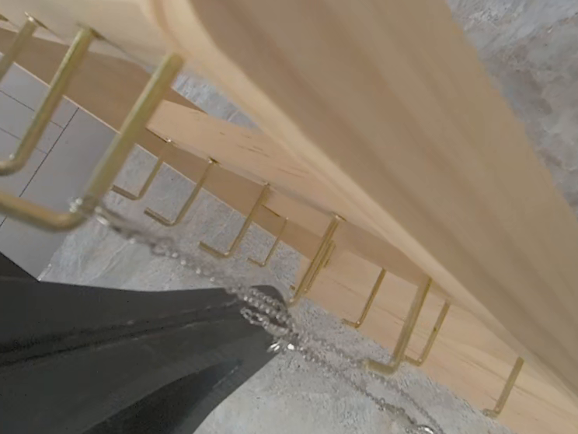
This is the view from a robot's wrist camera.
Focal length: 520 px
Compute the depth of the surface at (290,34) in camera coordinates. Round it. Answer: 6 cm
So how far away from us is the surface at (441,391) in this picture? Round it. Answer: 31 cm
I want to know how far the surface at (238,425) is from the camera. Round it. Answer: 40 cm
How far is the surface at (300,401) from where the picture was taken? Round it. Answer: 37 cm
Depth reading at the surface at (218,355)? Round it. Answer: 14 cm
